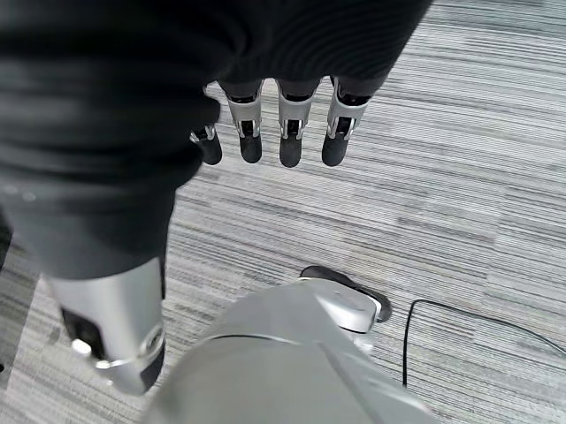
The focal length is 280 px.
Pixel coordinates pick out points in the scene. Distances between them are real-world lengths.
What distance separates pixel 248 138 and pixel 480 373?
0.62m

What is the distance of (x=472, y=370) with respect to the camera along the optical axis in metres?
0.52

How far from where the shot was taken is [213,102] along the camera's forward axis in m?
0.08

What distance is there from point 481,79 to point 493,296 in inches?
17.44

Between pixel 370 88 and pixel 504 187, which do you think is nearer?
pixel 370 88

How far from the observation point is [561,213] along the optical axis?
512 mm

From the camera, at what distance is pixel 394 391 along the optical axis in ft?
0.48

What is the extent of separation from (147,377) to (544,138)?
2.510 ft

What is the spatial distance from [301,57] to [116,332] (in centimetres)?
9.0

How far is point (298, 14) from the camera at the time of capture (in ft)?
0.21

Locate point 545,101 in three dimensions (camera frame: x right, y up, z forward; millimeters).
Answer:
(553, 245, 545)

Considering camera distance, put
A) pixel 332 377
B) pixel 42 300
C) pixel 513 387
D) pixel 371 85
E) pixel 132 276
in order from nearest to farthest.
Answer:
1. pixel 132 276
2. pixel 371 85
3. pixel 332 377
4. pixel 513 387
5. pixel 42 300

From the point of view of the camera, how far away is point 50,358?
0.72m

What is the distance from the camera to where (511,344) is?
50.7 centimetres

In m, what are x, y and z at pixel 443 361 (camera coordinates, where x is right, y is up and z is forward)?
(0.333, -0.259, 0.526)

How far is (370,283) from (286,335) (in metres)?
0.42

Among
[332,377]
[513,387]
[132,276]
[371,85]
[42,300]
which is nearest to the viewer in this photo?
[132,276]

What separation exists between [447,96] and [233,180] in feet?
1.60

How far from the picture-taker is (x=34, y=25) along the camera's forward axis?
1.91 inches

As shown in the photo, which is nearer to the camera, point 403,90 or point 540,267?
point 540,267

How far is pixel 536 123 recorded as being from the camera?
1.791 feet

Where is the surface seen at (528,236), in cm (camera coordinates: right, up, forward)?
(49.0, -2.2, 52.0)

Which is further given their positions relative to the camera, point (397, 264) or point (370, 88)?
point (397, 264)
